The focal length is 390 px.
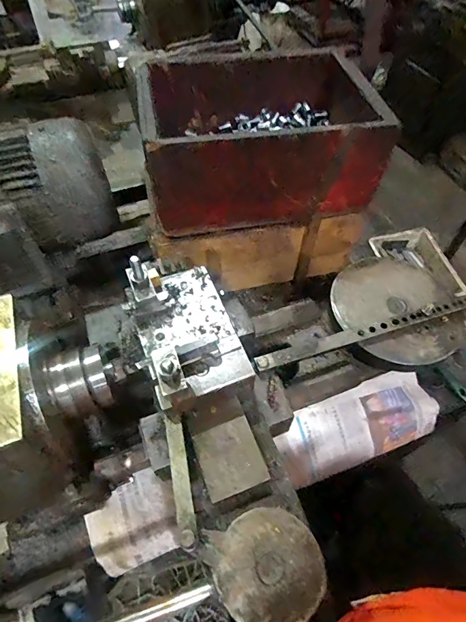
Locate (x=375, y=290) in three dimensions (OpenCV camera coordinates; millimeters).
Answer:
(218, -32, 591)

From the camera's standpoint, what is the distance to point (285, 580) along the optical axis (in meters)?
0.358

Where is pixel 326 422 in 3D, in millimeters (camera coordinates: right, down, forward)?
(143, 170, 589)

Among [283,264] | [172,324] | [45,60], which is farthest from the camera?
[45,60]

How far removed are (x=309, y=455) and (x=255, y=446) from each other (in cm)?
17.1

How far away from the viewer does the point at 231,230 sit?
633mm

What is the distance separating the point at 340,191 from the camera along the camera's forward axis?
603mm

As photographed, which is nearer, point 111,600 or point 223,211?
point 223,211

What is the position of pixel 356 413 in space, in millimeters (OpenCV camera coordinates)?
(191, 159, 596)

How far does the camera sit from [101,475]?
0.461 metres

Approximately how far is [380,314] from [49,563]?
57.5 cm

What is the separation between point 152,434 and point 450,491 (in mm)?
1164

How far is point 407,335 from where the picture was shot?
0.537m

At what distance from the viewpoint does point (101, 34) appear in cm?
112.2

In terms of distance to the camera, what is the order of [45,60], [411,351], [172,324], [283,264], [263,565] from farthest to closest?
[45,60] → [283,264] → [411,351] → [172,324] → [263,565]

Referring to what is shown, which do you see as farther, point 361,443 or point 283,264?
point 283,264

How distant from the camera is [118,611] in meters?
1.039

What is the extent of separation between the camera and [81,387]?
1.264 ft

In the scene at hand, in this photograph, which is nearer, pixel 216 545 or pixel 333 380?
pixel 216 545

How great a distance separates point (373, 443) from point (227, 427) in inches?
10.67

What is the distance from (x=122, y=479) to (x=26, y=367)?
0.207 meters

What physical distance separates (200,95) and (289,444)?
59.4 centimetres

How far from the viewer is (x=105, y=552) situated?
52.1 centimetres
